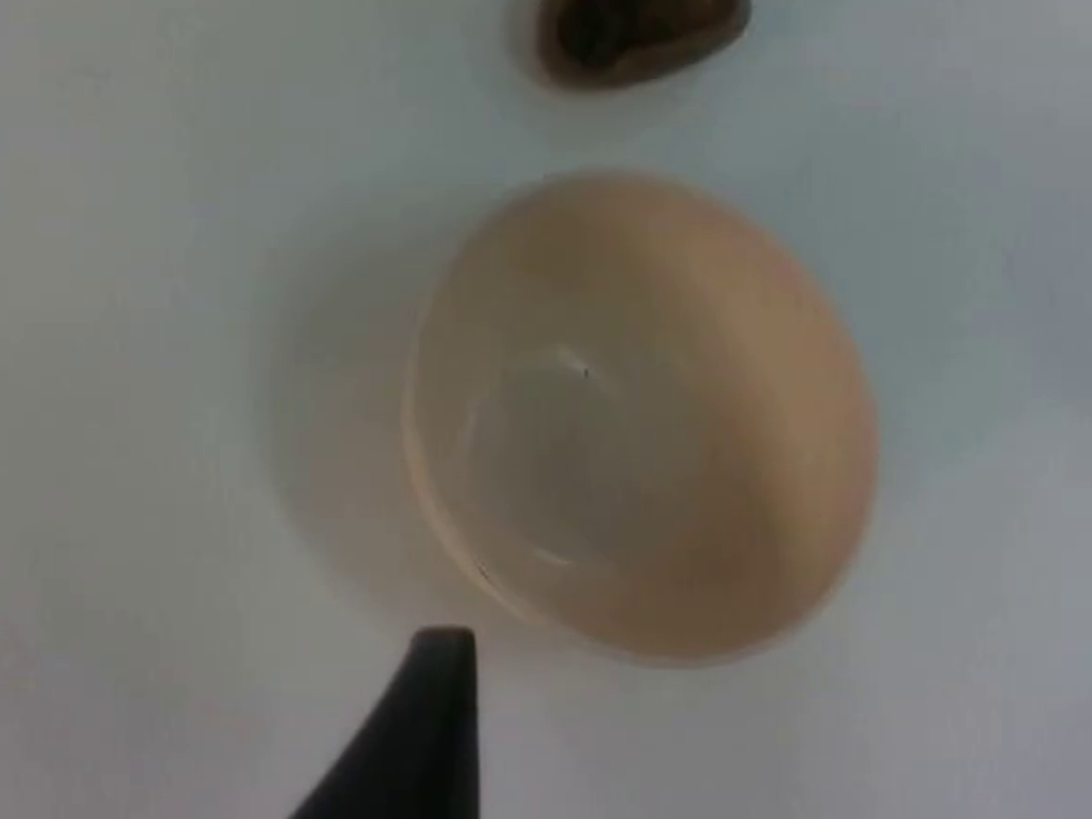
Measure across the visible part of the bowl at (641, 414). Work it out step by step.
Actual size ≈ 13.4 cm
Edge pixels: (575, 629), (717, 203)
Size in the image = √((717 − 575)² + (629 − 203)²) = 449 px
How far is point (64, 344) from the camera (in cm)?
33.4
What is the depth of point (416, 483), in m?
0.359
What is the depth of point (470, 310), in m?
0.354
